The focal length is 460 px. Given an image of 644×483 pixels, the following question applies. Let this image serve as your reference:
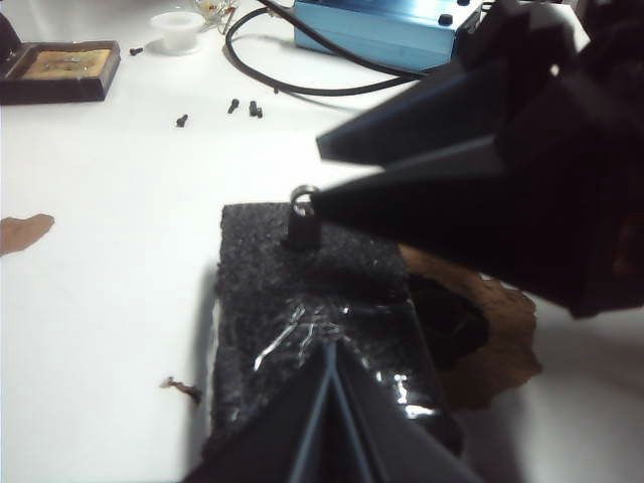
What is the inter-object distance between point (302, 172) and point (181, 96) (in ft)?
0.405

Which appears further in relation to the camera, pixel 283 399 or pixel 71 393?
pixel 71 393

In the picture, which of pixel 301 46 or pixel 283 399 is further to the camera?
pixel 301 46

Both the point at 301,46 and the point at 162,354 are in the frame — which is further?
the point at 301,46

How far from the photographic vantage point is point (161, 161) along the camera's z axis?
0.264 m

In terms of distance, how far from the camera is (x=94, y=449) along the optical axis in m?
0.150

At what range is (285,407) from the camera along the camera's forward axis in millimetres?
70

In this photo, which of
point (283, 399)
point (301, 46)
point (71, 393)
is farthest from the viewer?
point (301, 46)

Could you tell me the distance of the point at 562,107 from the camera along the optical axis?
9.7cm

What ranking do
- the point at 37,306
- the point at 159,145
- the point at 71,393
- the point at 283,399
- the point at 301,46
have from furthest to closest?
the point at 301,46 → the point at 159,145 → the point at 37,306 → the point at 71,393 → the point at 283,399

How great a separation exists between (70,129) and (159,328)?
0.569 feet

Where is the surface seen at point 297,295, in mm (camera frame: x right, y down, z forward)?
(-10, 16, 140)

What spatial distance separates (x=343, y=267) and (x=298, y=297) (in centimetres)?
1.9

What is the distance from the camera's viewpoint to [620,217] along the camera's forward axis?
10.3cm

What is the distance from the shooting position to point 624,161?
9.5 cm

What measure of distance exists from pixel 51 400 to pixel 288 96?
24.0cm

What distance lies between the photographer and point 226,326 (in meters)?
0.130

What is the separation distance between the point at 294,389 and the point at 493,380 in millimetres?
125

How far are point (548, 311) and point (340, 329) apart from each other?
4.66 inches

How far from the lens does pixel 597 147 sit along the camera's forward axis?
0.094m

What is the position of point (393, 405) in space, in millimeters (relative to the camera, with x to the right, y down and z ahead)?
(10, 27, 75)

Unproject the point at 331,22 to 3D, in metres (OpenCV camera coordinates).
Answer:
(0.001, -0.180, 0.374)

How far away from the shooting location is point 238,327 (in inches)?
5.14
